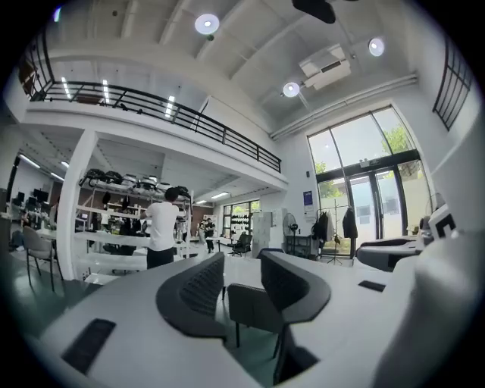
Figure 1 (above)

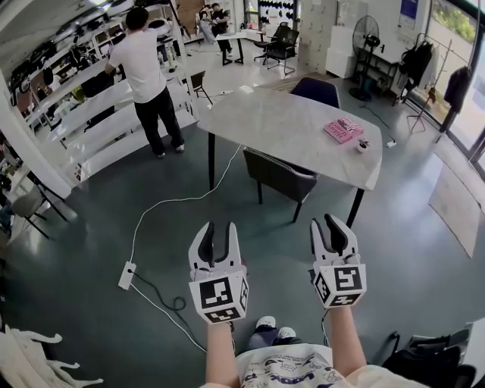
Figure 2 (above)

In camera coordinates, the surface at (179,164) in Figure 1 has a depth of two hundred ninety-two centimetres.
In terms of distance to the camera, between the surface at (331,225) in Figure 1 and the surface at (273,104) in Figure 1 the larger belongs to the surface at (273,104) in Figure 1.
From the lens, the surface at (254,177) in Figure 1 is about three hundred sixteen centimetres away.
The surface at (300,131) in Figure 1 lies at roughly four hundred twenty-one centimetres from the camera.
